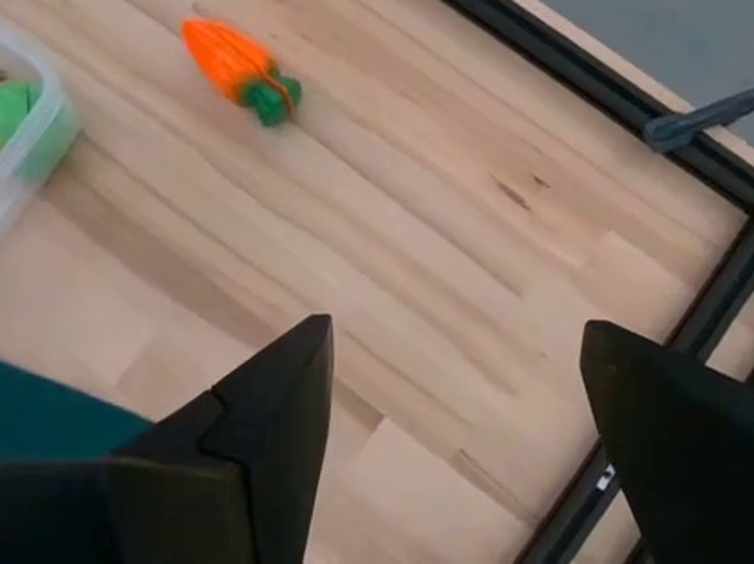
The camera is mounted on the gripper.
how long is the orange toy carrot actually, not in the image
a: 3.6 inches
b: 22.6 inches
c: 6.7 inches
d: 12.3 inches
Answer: a
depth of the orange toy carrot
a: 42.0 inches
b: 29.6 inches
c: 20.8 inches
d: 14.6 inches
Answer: d
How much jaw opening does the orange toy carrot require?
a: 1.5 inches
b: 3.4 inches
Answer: a
